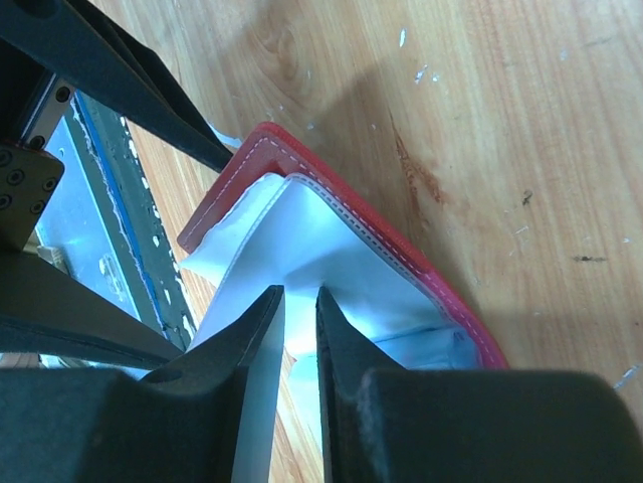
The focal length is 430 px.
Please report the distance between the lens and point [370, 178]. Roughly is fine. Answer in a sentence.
It's 5 in away.
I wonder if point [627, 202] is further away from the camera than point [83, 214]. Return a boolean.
false
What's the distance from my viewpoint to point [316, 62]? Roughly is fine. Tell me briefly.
Depth: 5 in.
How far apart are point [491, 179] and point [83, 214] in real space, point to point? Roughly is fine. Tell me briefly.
About 16 in apart.
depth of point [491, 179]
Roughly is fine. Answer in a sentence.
I'd estimate 4 in.
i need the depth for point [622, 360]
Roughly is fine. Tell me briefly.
4 in.
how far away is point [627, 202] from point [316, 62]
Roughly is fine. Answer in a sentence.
They're about 4 in apart.
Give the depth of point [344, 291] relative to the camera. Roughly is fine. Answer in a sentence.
I'd say 5 in.
